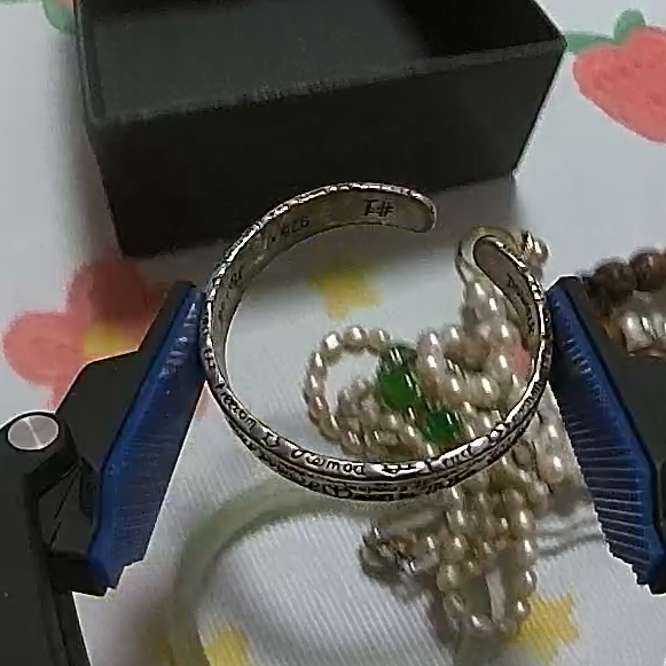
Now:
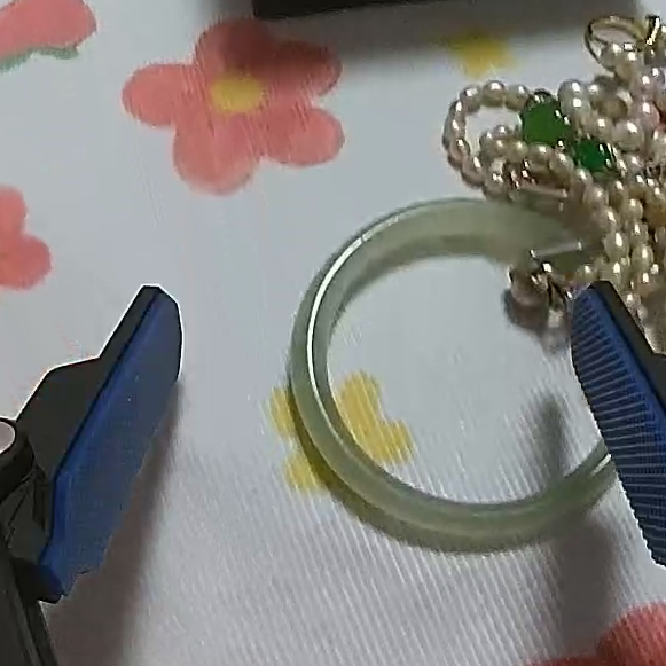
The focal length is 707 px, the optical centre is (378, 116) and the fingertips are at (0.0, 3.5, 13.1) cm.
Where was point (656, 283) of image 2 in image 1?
[502, 542]
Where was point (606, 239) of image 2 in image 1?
[450, 513]
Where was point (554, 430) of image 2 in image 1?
out of view
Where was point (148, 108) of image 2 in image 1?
[26, 362]
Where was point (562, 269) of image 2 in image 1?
[407, 543]
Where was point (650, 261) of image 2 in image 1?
[495, 525]
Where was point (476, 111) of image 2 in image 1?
[336, 361]
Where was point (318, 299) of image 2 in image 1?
[187, 564]
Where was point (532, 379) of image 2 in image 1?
[386, 625]
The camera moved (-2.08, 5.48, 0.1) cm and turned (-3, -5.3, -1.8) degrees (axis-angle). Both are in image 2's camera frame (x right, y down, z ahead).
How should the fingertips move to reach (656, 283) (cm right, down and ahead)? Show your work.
In image 1: (502, 542)
Lens distortion: too large to triangulate
Depth by eye: about 13.4 cm
Right of the camera: about 5.7 cm
Down from the camera: about 3.4 cm
From the fingertips = (right, down, depth) - fingertips = (5.7, 3.4, 13.4) - (0.0, 3.5, 13.1) = (5.7, -0.1, 0.3) cm
Would the fingertips close on that exact spot? no
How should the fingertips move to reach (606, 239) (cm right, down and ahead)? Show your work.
In image 1: (450, 513)
Lens distortion: too large to triangulate
Depth by eye: about 13.8 cm
Right of the camera: about 4.7 cm
Down from the camera: about 2.5 cm
From the fingertips = (right, down, depth) - fingertips = (4.7, 2.5, 13.8) - (0.0, 3.5, 13.1) = (4.7, -1.0, 0.7) cm
Would the fingertips close on that exact spot? maybe
